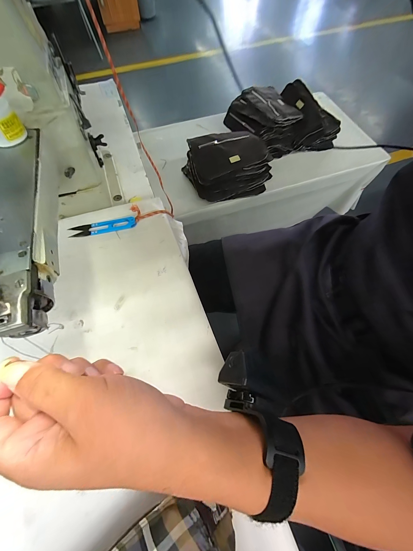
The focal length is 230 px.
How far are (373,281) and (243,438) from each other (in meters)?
0.29

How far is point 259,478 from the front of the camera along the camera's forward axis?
0.14 meters

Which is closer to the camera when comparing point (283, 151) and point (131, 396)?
point (131, 396)

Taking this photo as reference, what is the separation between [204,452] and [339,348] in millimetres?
325

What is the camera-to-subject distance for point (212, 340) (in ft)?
0.95

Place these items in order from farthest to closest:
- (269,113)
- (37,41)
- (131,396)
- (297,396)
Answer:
(269,113), (297,396), (37,41), (131,396)

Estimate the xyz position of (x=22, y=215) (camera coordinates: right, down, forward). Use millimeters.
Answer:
(-165, -54, 207)

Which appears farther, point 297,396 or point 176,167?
point 176,167

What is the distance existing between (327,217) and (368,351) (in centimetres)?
25.7

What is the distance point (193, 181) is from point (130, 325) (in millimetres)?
525

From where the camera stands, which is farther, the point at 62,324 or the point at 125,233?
the point at 125,233

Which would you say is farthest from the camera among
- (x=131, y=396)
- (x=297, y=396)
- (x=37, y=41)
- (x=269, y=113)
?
(x=269, y=113)

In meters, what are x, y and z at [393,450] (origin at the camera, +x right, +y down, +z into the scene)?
(0.162, 0.151, 0.200)

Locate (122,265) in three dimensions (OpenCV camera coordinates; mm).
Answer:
(-123, -15, 338)

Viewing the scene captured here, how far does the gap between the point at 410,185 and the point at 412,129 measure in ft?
6.92

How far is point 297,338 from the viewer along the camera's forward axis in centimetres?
40.9

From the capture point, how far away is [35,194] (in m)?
0.22

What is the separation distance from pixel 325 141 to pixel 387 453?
898mm

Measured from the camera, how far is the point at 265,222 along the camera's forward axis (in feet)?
2.95

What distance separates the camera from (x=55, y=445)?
12.2 centimetres

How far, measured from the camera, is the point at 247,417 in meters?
0.18

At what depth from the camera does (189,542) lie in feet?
0.56

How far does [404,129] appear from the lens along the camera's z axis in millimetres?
1715
